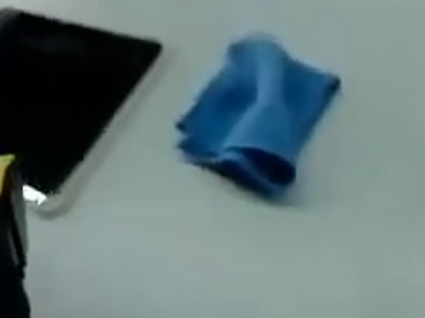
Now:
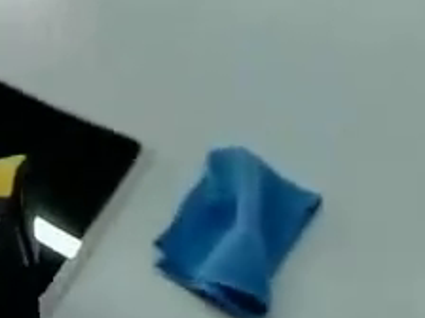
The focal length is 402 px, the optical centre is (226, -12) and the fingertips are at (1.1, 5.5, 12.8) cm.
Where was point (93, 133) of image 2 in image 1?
[116, 41]
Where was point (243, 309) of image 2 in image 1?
[270, 179]
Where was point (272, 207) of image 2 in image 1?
[292, 85]
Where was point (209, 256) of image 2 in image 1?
[232, 131]
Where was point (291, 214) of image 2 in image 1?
[312, 92]
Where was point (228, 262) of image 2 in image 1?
[255, 127]
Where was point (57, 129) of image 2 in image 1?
[80, 44]
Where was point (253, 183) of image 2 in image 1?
[274, 60]
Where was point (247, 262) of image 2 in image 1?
[273, 129]
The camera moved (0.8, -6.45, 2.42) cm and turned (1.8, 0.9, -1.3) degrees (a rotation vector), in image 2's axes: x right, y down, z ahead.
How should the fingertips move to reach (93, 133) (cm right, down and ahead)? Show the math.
In image 1: (116, 41)
Lens distortion: too large to triangulate
Depth ≈ 29.3 cm
Right of the camera ≈ -10.6 cm
Down from the camera ≈ 11.6 cm
Offset = (right, down, depth) − fingertips = (-10.6, 11.6, 29.3) − (1.1, 5.5, 12.8) = (-11.7, 6.1, 16.5) cm
Is that point where the fingertips would close? no
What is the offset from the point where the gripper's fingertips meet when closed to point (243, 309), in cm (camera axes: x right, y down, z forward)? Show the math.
In image 1: (270, 179)
Lens distortion: too large to triangulate
Depth ≈ 16.1 cm
Right of the camera ≈ 0.9 cm
Down from the camera ≈ 17.0 cm
Offset = (right, down, depth) − fingertips = (0.9, 17.0, 16.1) − (1.1, 5.5, 12.8) = (-0.2, 11.5, 3.3) cm
Is that point where the fingertips would close? no
